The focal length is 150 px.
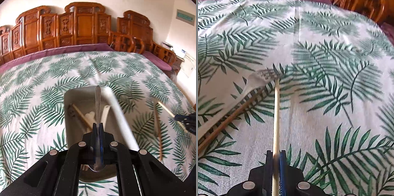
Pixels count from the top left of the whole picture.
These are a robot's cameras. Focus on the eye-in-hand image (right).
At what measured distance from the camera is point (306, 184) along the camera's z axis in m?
0.076

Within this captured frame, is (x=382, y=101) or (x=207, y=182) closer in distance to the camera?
(x=207, y=182)

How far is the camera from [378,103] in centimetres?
21.6

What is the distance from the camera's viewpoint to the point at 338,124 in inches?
7.09

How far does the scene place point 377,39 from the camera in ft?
1.263

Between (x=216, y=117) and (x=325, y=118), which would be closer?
(x=216, y=117)

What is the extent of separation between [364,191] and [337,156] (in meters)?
0.053

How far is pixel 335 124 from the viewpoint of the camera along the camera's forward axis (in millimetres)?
179

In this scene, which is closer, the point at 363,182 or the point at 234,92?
the point at 363,182

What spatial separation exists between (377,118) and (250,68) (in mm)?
199

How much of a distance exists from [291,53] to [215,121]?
165 mm

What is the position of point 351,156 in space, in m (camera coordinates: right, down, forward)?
(0.065, 0.064, 0.156)

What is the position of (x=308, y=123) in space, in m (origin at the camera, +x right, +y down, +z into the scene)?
(0.014, 0.029, 0.175)

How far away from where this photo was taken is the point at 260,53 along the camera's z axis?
244 mm

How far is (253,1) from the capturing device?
44.4 centimetres

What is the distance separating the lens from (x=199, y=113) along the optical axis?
15.9 centimetres

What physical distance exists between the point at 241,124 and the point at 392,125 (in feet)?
0.687

